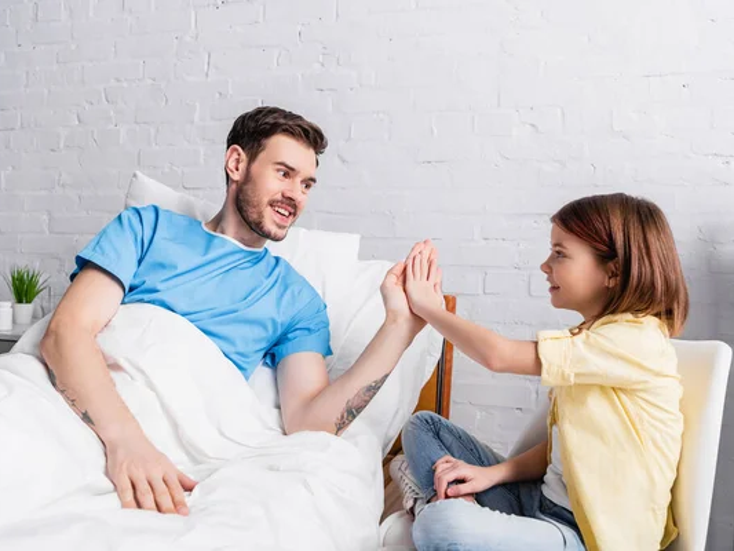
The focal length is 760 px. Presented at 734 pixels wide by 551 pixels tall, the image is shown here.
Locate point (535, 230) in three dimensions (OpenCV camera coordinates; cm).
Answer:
(46, -12, 211)

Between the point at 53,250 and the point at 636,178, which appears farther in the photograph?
the point at 53,250

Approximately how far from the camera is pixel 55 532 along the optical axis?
2.83 feet

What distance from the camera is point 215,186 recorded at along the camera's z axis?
240cm

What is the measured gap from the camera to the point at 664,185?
201 cm

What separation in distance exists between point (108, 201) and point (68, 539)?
1.84 metres

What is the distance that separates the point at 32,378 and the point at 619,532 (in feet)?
3.28

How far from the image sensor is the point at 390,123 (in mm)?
2223

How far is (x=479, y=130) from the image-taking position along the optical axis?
7.03 ft

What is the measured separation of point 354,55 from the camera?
226 centimetres

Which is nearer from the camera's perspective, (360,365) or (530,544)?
(530,544)

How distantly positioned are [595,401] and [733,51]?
1.20 metres

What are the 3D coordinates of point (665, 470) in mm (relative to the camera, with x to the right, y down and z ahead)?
(465, 303, 1197)

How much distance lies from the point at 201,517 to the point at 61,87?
2037 mm

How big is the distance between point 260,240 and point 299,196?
0.14m

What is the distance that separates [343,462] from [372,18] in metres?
1.44

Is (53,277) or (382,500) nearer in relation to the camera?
(382,500)

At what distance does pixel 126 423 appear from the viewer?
1219mm

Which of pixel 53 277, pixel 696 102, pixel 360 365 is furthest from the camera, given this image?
pixel 53 277

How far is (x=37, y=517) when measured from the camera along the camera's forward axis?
948 millimetres

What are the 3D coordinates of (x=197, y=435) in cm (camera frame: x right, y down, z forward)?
(-29, 28, 130)

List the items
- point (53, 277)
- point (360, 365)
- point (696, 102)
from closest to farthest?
point (360, 365), point (696, 102), point (53, 277)

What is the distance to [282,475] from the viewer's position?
116 cm
